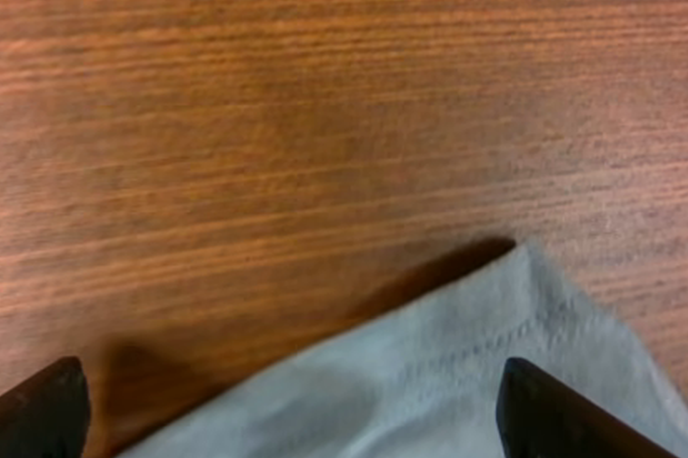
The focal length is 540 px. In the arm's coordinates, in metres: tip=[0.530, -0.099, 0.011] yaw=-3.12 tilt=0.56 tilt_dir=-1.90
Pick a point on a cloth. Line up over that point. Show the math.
Cloth: at (366, 417)
Going straight down, the gripper lands at: (272, 357)
Error right in the image ≈ 0.022 m
Error up in the image ≈ -0.013 m
Image right, in the arm's axes = (cos(yaw), sin(yaw)) = (cos(-3.12), sin(-3.12)) = (-1.000, -0.022)
Image up, in the arm's axes = (-sin(yaw), cos(yaw)) = (0.022, -1.000)
Move = error right · image right + error up · image up = 0.022 · (-1.000, -0.022) + (-0.013) · (0.022, -1.000) = (-0.022, 0.013) m
Target = tip + move = (0.530, -0.099) + (-0.022, 0.013) = (0.508, -0.086) m
Distance to move = √((-0.022)² + 0.013²) = 0.026 m
Already lined up (within 0.02 m)? 0.026 ≥ 0.02, so no
